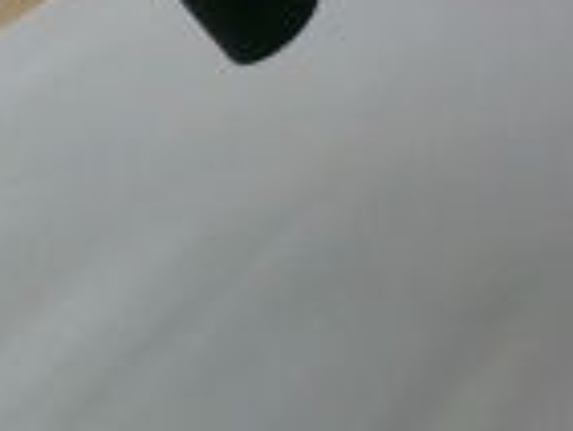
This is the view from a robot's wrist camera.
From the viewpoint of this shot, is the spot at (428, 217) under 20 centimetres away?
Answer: No.
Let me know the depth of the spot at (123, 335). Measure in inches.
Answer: 11.5 inches.
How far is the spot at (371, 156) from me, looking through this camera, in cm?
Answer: 37.6 centimetres.
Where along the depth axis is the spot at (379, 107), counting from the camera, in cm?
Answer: 40.7 centimetres.
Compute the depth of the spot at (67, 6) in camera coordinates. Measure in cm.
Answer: 55.6 centimetres.
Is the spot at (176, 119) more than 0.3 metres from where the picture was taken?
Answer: Yes.
